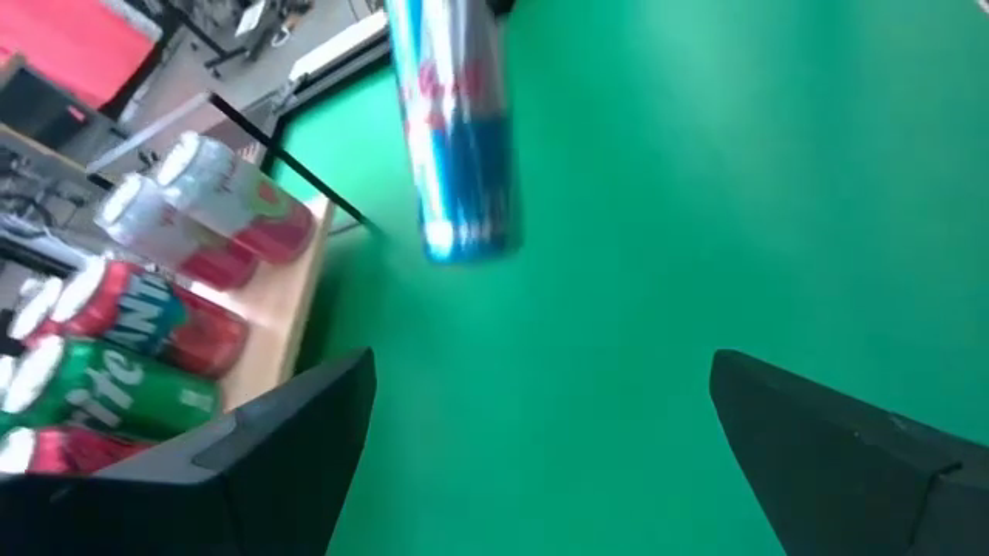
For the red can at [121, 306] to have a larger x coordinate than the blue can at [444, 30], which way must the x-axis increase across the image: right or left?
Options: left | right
left
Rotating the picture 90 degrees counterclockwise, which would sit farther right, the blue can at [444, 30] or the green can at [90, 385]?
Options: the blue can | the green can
the green can
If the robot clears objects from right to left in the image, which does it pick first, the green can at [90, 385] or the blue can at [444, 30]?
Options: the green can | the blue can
the blue can
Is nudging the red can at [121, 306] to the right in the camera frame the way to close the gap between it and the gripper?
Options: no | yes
yes
